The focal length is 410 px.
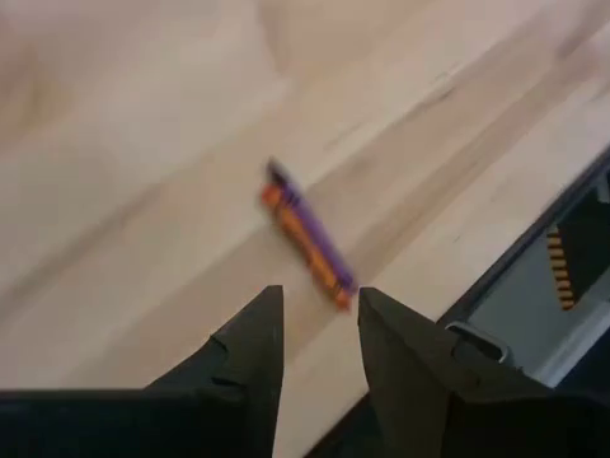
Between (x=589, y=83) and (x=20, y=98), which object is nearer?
(x=20, y=98)

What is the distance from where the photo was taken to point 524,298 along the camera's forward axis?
0.342 m

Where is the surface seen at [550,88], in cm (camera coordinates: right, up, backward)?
(18.5, 10.6, -31.8)

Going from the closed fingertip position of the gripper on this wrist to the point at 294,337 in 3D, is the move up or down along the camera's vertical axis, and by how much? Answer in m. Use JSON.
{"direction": "down", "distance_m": 0.042}

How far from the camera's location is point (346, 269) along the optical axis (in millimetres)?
243

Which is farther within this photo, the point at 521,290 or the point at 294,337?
the point at 521,290

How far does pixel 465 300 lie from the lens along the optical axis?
1.001ft

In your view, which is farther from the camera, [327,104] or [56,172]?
[327,104]

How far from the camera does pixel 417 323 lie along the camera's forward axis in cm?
8.3

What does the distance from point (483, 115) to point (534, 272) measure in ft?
0.470

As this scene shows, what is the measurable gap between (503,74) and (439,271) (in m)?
0.142

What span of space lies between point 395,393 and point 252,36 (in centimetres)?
17.3

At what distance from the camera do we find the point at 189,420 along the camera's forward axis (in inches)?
1.35

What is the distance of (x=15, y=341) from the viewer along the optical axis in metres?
0.165

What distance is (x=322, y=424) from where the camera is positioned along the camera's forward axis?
0.850ft

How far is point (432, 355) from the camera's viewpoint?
69mm

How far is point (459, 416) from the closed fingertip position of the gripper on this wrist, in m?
0.054

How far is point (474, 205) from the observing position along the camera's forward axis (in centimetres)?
29.6

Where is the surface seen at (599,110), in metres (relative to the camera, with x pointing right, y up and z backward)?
(0.249, 0.101, -0.358)

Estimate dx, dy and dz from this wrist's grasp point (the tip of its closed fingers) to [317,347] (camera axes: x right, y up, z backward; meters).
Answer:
(0.002, -0.051, -0.137)

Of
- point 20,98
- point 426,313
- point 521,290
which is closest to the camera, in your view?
point 20,98

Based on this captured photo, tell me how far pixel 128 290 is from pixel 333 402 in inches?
5.87

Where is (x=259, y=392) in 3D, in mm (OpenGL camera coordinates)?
(-7, -26, -64)

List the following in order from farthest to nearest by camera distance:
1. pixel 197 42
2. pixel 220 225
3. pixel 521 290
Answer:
pixel 521 290, pixel 220 225, pixel 197 42

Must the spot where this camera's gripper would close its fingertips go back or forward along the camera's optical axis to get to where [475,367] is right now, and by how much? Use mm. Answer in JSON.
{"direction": "back", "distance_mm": 44}

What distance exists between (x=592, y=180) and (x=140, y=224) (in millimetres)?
378

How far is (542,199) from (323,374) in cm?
22.6
